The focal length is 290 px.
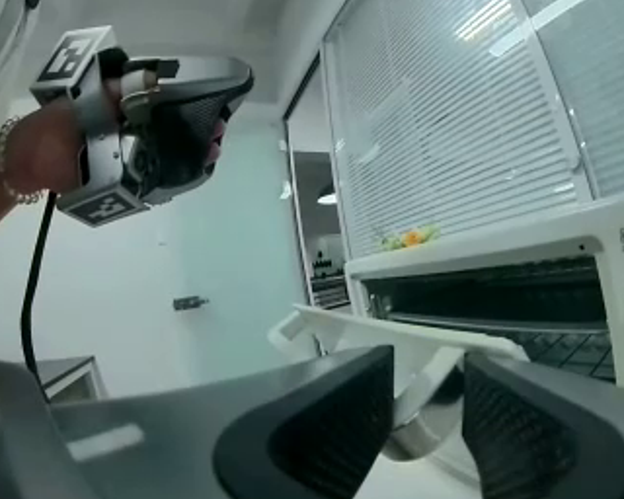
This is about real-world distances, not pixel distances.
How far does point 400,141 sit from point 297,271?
60.15 inches

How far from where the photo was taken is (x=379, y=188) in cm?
114.2

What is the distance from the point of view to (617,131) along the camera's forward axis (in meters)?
0.300

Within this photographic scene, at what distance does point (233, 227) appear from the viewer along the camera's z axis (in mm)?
2301

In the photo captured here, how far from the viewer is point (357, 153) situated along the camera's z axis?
1291 millimetres

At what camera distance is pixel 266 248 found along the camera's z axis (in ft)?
7.592

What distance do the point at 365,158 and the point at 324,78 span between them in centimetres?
67.8

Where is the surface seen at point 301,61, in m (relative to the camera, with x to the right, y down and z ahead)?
(-0.156, -1.283, 1.874)

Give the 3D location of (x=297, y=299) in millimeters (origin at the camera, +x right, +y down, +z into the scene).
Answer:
(-114, 369, 2300)

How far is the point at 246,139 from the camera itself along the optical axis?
2.420 meters

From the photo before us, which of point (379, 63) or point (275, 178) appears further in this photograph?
point (275, 178)

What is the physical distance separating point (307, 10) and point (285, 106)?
0.759 metres

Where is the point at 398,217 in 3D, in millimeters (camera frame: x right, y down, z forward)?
(308, -115, 1033)

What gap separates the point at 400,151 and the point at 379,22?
0.634 metres

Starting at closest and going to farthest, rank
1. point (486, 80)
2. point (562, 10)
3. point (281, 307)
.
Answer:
point (562, 10), point (486, 80), point (281, 307)

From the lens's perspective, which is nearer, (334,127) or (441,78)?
(441,78)

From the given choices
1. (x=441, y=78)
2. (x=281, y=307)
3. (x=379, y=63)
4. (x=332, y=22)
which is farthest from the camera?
(x=281, y=307)

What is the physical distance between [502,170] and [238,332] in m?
2.023

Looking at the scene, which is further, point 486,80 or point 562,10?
point 486,80

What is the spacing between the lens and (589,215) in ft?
0.335

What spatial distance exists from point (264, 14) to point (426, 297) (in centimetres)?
324.9

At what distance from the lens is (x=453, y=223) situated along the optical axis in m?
0.768

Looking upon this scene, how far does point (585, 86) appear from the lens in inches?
13.29
